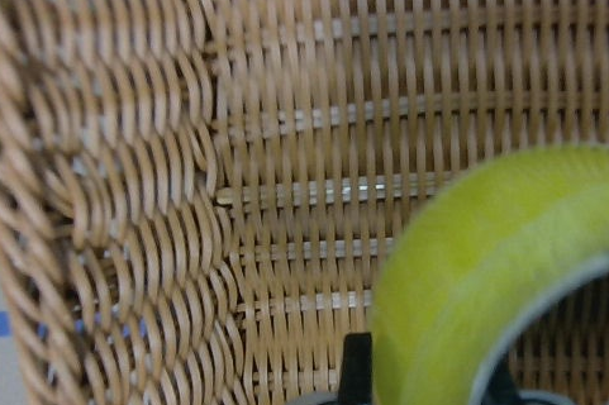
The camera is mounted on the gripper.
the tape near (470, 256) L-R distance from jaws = 1.1 centimetres to the right.
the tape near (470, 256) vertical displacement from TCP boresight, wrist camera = 3.5 centimetres up.
